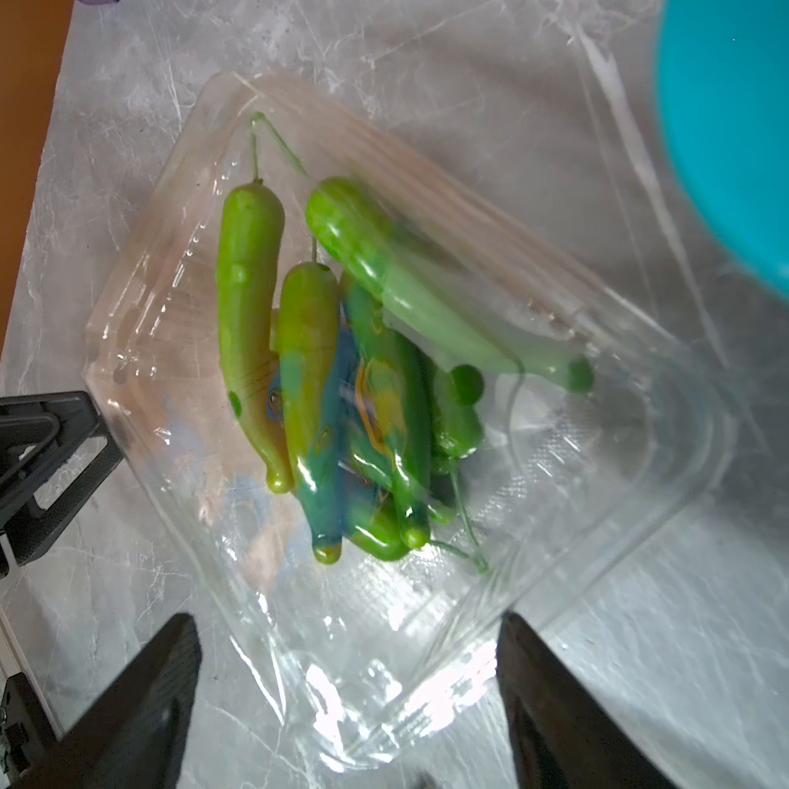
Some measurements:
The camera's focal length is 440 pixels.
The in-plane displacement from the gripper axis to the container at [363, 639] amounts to 7 mm right and 87 mm down.
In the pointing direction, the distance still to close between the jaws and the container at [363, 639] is 62 mm.
